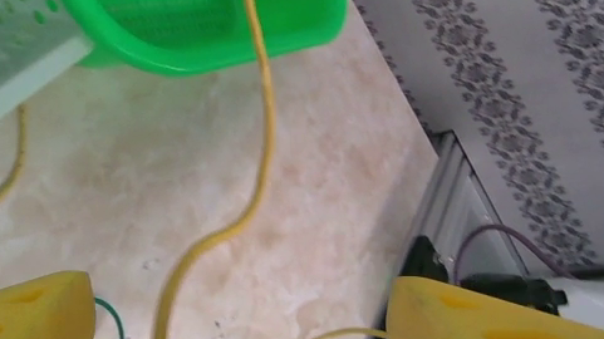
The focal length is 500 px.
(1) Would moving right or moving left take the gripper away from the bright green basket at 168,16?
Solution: right
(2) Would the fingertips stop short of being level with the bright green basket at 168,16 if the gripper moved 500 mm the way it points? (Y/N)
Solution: N
